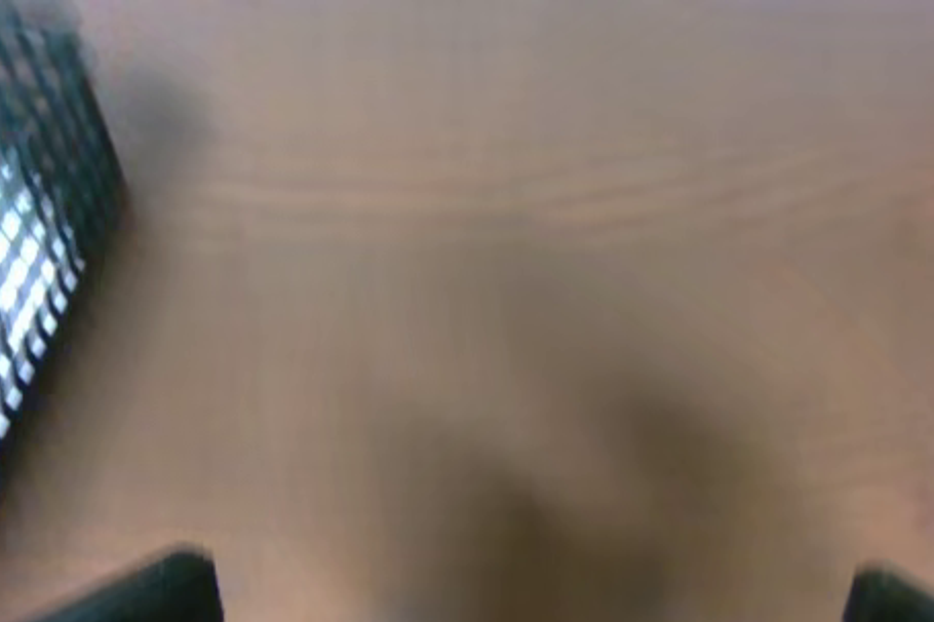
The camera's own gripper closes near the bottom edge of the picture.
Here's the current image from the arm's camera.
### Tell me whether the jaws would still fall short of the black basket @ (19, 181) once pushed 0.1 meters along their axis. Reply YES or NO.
YES

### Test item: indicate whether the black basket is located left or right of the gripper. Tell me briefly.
Going by the photo, left.

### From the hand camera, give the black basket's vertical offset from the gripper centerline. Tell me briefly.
Around 0.030 meters up, I think.

